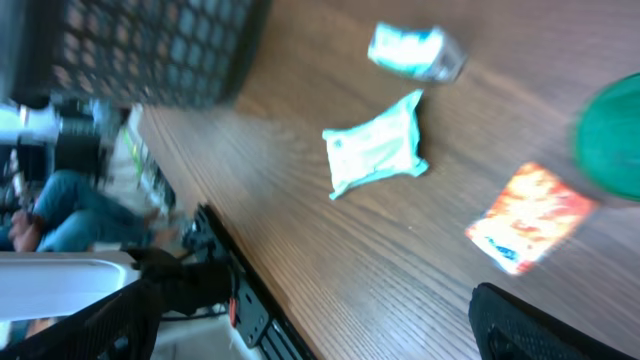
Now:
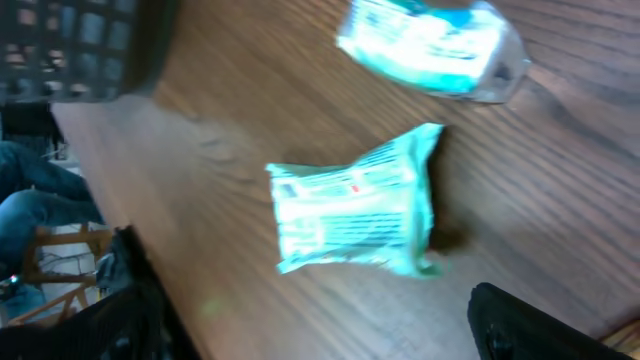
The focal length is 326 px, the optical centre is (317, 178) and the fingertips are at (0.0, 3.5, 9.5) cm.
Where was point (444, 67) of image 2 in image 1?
[417, 59]
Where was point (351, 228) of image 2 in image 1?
[376, 154]
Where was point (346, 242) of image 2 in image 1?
[373, 162]
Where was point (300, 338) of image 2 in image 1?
[344, 246]
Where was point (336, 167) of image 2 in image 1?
[365, 122]
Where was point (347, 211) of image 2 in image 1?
[373, 145]
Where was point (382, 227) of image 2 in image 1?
[393, 147]
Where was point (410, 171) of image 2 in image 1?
[407, 114]
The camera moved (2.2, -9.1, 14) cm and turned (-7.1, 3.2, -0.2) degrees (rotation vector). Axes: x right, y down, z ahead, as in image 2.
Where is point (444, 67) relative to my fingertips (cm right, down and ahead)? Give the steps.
In image 1: (417, 59)
Lens distortion: small
Without the rotation = (417, 59) rotated by (7.1, -3.2, 0.2) degrees = (403, 14)
Disparity in y = 14 - 67 = -53 px
Pixels from centre = 14 - 178 = -164 px
Depth = (focal length * move down - pixels from centre * move ahead) / disparity = (326 * (-9.1) - (-164) * 14) / (-53) = (-2966.6 - (-2296)) / (-53) = -670.6 / (-53) = 12.7 cm
Right of the camera = (x - centre x) * depth / focal length = (444 - 317) * 12.7 / 326 = 4.9 cm
Down from the camera = (y - centre y) * depth / focal length = (67 - 178) * 12.7 / 326 = -4.3 cm
From the fingertips = (right, down, depth) - fingertips = (4.9, -4.3, 12.7) - (0.0, 3.5, 9.5) = (4.9, -7.8, 3.2) cm
Between the fingers? no
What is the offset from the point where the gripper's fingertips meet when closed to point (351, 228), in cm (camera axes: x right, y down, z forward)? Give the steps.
In image 1: (376, 154)
Lens distortion: small
Without the rotation = (376, 154) rotated by (7.1, -3.2, 0.2) degrees = (358, 113)
Disparity in y = 113 - 228 = -115 px
Pixels from centre = 113 - 178 = -65 px
Depth = (focal length * move down - pixels from centre * move ahead) / disparity = (326 * (-9.1) - (-65) * 14) / (-115) = (-2966.6 - (-910)) / (-115) = -2056.6 / (-115) = 17.9 cm
Right of the camera = (x - centre x) * depth / focal length = (351 - 317) * 17.9 / 326 = 1.9 cm
Down from the camera = (y - centre y) * depth / focal length = (228 - 178) * 17.9 / 326 = 2.7 cm
From the fingertips = (right, down, depth) - fingertips = (1.9, 2.7, 17.9) - (0.0, 3.5, 9.5) = (1.9, -0.8, 8.4) cm
Between the fingers? no
